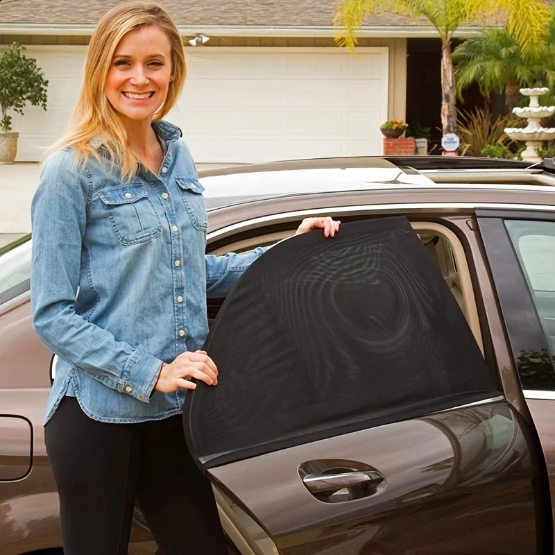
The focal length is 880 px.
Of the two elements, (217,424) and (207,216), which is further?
(207,216)

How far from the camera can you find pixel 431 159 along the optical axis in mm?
3408

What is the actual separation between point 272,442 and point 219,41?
54.2 feet

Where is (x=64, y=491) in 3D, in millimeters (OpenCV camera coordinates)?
(-456, 459, 1887)

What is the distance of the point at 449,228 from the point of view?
2.43 metres

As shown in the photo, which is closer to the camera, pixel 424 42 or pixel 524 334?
pixel 524 334

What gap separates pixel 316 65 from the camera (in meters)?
17.3

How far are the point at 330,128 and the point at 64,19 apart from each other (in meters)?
5.69

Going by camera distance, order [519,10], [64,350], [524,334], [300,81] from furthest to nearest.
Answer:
[300,81] → [519,10] → [524,334] → [64,350]

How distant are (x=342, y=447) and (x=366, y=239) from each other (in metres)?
0.50

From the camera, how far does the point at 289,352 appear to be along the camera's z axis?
1.93m

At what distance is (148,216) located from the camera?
1883mm

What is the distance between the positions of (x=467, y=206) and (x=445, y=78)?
1275 cm

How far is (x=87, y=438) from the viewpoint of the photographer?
188 cm

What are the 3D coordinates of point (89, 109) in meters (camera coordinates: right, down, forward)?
(-0.40, -0.36, 1.90)

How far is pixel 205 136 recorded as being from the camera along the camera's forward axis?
17891 mm

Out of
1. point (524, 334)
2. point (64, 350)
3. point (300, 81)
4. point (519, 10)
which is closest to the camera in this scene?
point (64, 350)

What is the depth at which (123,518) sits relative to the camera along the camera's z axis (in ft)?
6.36

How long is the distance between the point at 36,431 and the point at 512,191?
1424mm

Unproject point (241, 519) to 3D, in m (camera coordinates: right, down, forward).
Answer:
(-0.08, 0.55, 1.98)

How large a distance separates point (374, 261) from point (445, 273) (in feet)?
2.98

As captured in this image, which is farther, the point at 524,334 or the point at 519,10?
the point at 519,10

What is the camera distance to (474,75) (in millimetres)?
15438
